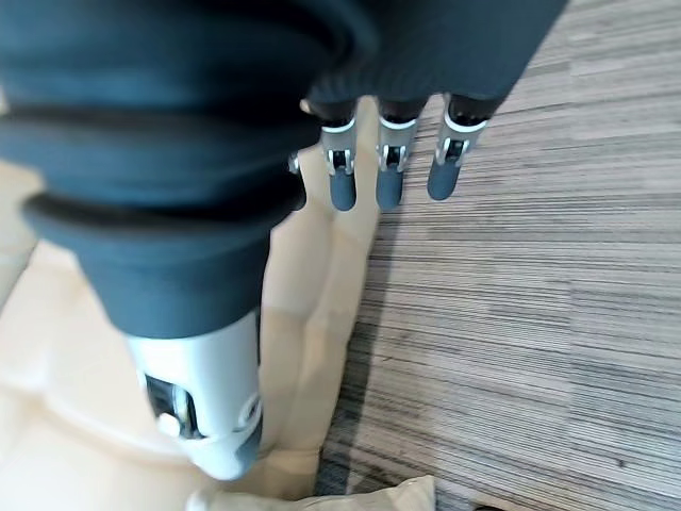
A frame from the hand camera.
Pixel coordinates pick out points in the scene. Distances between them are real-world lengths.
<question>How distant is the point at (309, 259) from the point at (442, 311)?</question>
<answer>About 11.4 in.</answer>
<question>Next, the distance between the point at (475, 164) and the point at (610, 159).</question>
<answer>About 8.7 in.</answer>
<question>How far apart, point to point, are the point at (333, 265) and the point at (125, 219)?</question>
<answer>About 20.3 in.</answer>
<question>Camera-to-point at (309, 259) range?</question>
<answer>About 19.2 in.</answer>
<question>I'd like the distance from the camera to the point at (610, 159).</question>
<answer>About 23.4 in.</answer>
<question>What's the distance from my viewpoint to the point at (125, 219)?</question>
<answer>About 2.0 in.</answer>
